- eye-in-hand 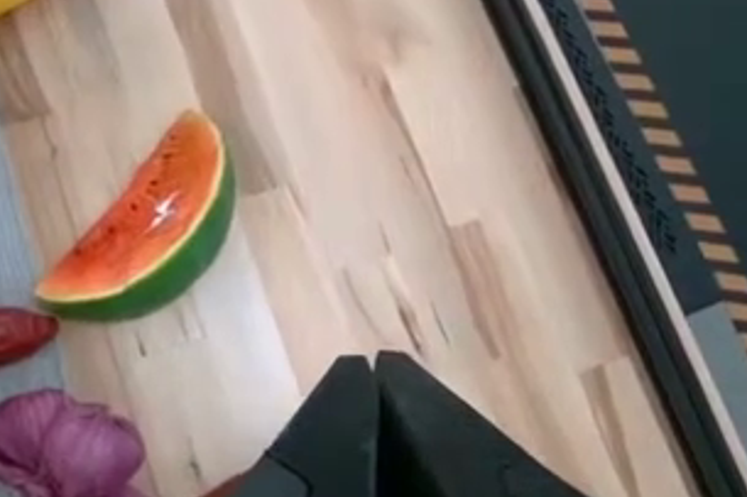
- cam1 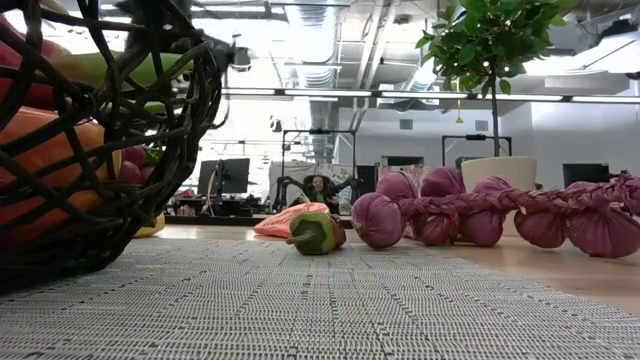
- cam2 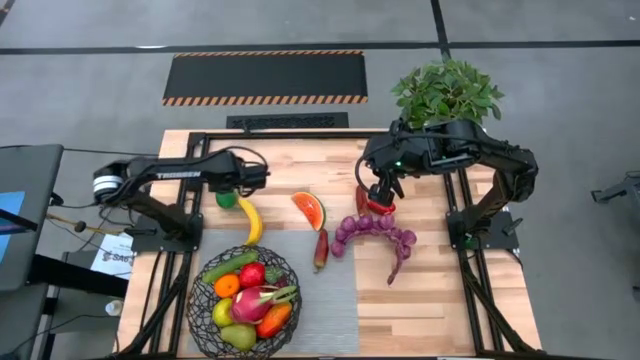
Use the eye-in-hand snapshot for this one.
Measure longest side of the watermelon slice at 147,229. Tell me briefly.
The actual length of the watermelon slice at 147,229 is close to 5.0 inches.
